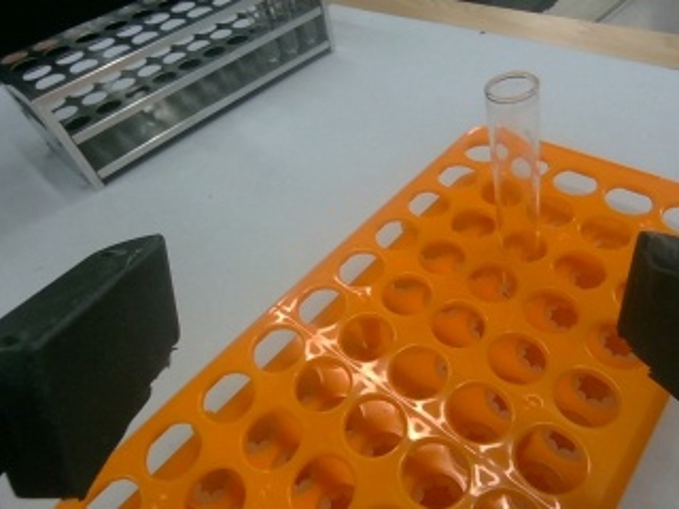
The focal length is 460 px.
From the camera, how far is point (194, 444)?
14.8 centimetres

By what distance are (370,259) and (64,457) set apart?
0.139m

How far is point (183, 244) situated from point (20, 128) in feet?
0.874

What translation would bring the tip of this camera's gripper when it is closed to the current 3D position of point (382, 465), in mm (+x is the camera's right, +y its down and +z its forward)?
(-2, 54, 19)

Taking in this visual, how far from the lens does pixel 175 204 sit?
0.314 meters

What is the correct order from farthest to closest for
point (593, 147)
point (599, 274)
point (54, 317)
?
point (593, 147), point (599, 274), point (54, 317)

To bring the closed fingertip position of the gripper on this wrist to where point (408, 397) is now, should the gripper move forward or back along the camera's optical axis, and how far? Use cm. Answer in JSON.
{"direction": "forward", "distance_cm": 3.1}

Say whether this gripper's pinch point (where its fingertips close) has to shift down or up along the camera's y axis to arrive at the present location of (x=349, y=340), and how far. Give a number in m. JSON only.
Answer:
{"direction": "down", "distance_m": 0.024}

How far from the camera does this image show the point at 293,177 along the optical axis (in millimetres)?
311

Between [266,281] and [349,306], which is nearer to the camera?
[349,306]

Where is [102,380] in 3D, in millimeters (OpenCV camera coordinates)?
(-35, 19, 71)

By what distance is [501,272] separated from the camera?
16.9 centimetres

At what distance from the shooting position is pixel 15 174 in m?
0.378

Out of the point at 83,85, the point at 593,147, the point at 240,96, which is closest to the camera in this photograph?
the point at 593,147

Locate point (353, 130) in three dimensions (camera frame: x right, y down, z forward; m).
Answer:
(0.011, -0.091, 0.337)

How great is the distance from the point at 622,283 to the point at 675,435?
65mm

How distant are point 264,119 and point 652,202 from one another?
0.279 metres

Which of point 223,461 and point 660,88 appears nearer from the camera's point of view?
point 223,461

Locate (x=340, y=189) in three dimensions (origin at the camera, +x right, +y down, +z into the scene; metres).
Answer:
(0.001, -0.041, 0.294)

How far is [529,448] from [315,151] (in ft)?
0.811

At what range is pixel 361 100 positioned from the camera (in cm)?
36.3

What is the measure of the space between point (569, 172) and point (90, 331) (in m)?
0.201

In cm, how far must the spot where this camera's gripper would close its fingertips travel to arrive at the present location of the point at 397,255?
7.1

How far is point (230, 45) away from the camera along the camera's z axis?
14.43 inches

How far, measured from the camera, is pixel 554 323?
0.510 ft

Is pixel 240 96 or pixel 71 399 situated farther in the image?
pixel 240 96

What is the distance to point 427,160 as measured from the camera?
0.298m
